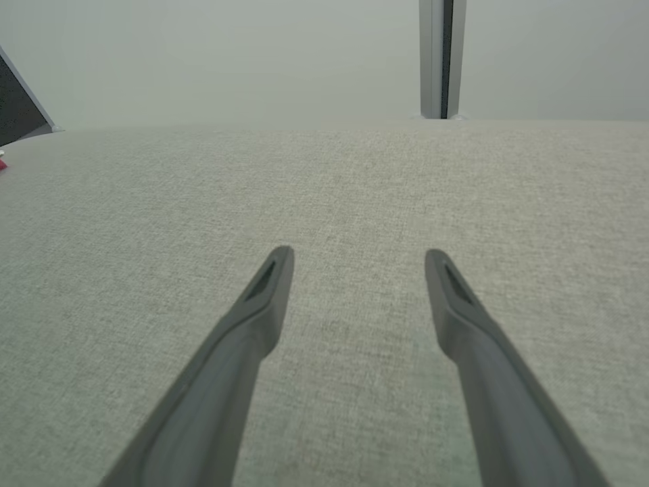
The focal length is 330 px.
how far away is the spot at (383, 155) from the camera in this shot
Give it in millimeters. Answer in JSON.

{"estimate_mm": 241}

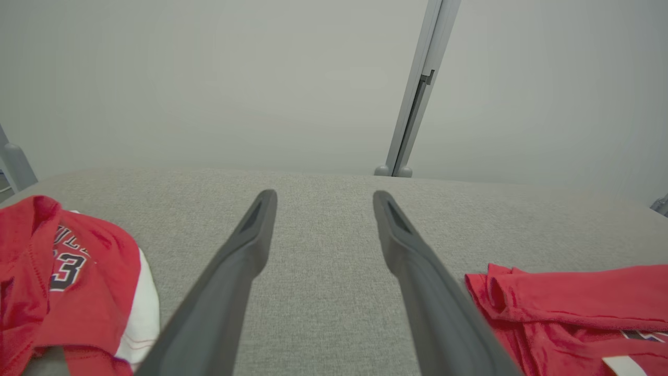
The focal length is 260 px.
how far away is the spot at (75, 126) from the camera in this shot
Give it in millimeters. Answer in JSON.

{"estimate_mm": 600}

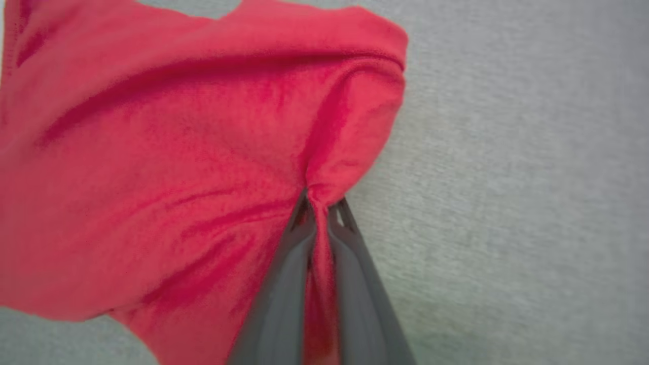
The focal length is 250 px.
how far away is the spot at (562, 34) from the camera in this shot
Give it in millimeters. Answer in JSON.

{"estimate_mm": 153}

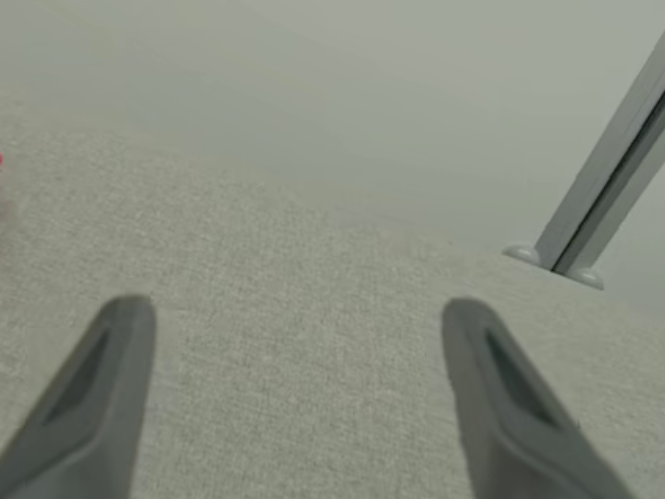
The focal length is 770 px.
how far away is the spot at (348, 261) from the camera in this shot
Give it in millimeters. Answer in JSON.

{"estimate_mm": 383}

